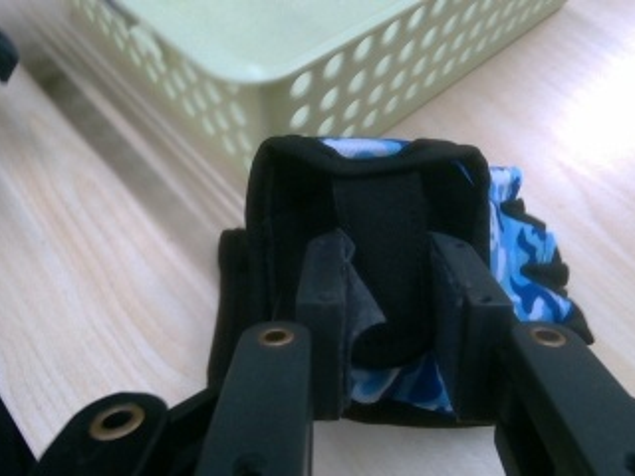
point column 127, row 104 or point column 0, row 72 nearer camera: point column 0, row 72
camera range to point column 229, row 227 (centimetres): 19.7
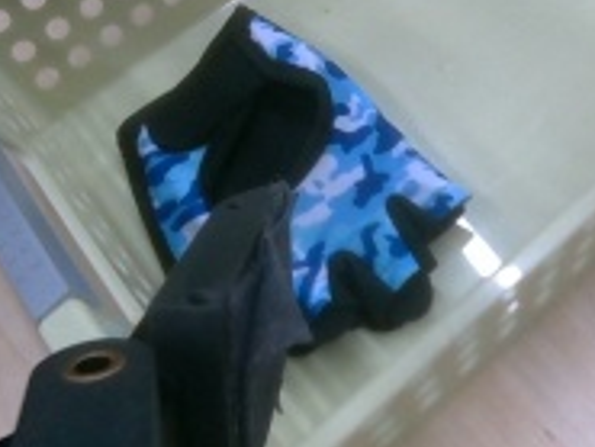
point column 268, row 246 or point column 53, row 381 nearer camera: point column 53, row 381
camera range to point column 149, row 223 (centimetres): 25.0
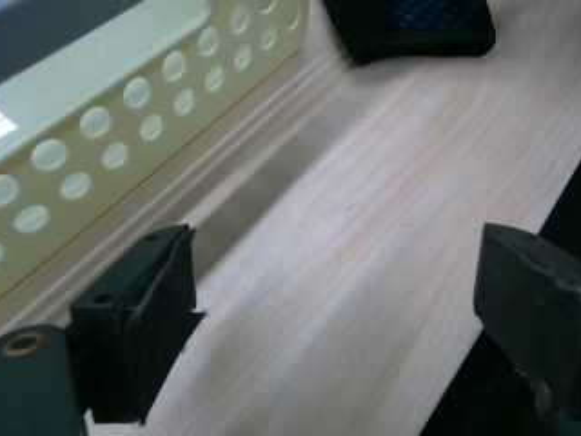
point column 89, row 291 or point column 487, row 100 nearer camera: point column 89, row 291
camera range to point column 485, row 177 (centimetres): 15.0
